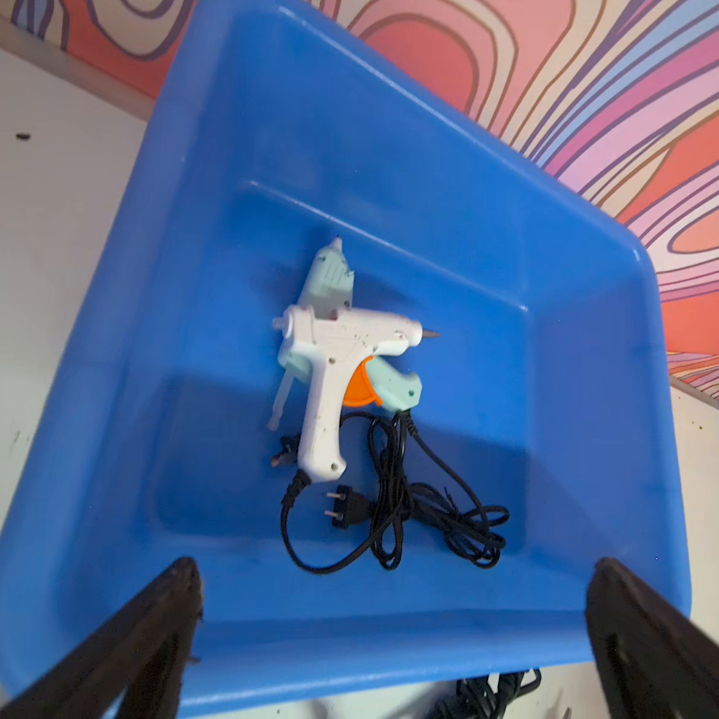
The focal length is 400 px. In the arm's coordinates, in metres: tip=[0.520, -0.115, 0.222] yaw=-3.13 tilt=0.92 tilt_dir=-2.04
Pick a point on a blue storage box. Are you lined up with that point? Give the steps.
Blue storage box: at (375, 659)
Where the gripper would land, going straight down: (229, 526)
Gap right in the picture ≈ 0.041 m
Gap up in the picture ≈ -0.043 m
Picture right, in the arm's axes = (cos(yaw), sin(yaw)) = (cos(-3.13), sin(-3.13)) = (-1.000, -0.012)
Picture up, in the arm's axes = (-sin(yaw), cos(yaw)) = (0.012, -1.000)
Move = gap right · picture right + gap up · picture up = 0.041 · (-1.000, -0.012) + (-0.043) · (0.012, -1.000) = (-0.042, 0.043) m
New position = tip + move = (0.520, -0.115) + (-0.042, 0.043) = (0.478, -0.072) m
Length of the move = √((-0.042)² + 0.043²) = 0.060 m
Lined up (within 0.02 m)? 0.060 ≥ 0.02, so no
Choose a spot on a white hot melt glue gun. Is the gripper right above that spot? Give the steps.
White hot melt glue gun: at (345, 354)
Where the gripper would land, going straight down: (229, 526)
Gap right in the picture ≈ 0.053 m
Gap up in the picture ≈ 0.103 m
Picture right, in the arm's axes = (cos(yaw), sin(yaw)) = (cos(-3.13), sin(-3.13)) = (-1.000, -0.012)
Picture up, in the arm's axes = (-sin(yaw), cos(yaw)) = (0.012, -1.000)
Move = gap right · picture right + gap up · picture up = 0.053 · (-1.000, -0.012) + 0.103 · (0.012, -1.000) = (-0.052, -0.104) m
New position = tip + move = (0.520, -0.115) + (-0.052, -0.104) = (0.468, -0.219) m
Length of the move = √((-0.052)² + (-0.104)²) = 0.116 m
Lined up (within 0.02 m)? 0.116 ≥ 0.02, so no
